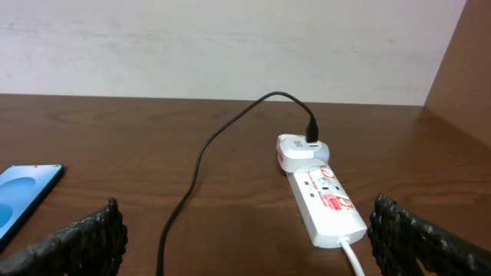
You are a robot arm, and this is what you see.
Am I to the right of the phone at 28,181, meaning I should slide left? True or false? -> true
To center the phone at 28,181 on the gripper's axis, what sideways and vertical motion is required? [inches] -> left: 11.5, down: 4.8
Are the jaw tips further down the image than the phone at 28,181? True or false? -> true
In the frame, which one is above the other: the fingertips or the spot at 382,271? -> the fingertips
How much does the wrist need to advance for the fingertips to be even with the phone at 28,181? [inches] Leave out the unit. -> 8.0
